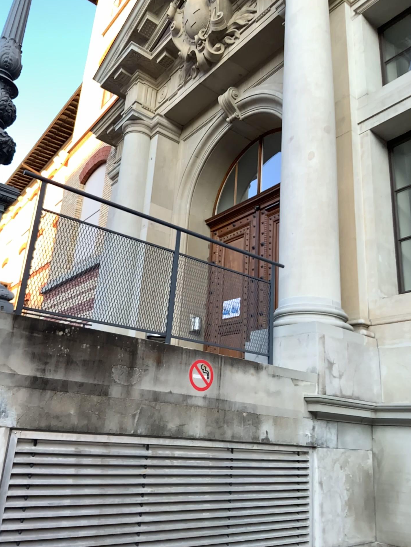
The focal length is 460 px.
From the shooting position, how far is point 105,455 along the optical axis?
253 cm

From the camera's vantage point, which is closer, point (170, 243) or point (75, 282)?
point (75, 282)

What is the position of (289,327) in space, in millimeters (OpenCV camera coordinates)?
(734, 471, 4028)

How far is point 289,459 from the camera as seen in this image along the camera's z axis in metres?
3.38

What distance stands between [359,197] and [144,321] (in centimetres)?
286

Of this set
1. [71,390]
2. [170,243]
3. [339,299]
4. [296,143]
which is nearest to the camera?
[71,390]

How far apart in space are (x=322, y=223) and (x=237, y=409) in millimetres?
2205

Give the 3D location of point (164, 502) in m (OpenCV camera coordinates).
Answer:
(-0.24, 1.33, 2.70)

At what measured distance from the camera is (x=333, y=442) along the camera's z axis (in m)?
3.68

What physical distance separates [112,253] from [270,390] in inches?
59.1

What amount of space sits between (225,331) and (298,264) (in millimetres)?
1060

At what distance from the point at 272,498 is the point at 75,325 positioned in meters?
1.86

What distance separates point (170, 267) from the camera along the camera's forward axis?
3.56 meters

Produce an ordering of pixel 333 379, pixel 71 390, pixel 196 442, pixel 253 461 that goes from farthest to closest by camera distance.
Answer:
pixel 333 379 → pixel 253 461 → pixel 196 442 → pixel 71 390

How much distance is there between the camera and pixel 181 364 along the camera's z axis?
294cm

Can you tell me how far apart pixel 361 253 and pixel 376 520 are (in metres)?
2.39

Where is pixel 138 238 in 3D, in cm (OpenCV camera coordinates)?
(-50, -26, 340)

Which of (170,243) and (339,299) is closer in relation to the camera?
(170,243)

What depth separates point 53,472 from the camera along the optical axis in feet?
7.64

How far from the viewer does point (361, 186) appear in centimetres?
496

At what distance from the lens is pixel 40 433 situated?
2325 mm

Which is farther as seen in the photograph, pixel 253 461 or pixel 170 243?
pixel 170 243

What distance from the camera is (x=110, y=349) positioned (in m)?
2.64
